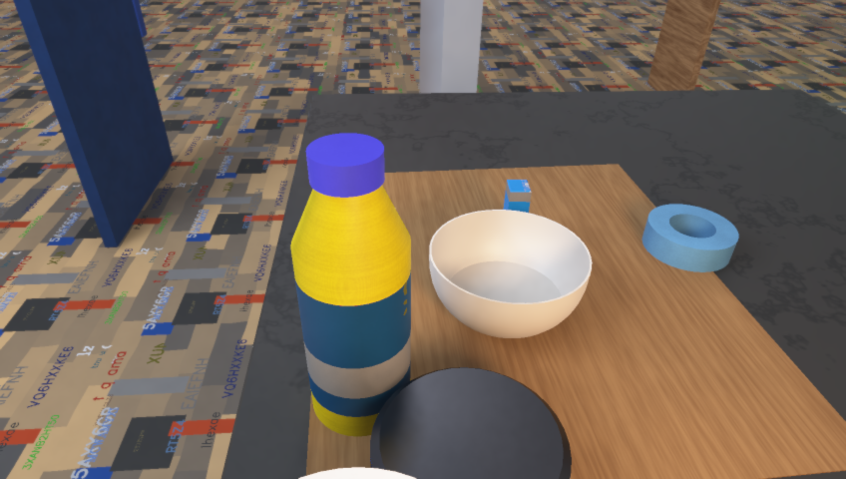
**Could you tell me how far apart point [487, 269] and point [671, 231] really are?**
About 14cm.

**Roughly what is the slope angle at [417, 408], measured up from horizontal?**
About 0°.

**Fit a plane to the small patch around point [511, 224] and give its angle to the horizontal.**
About 85°.

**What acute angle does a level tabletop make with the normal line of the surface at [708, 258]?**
About 0°.

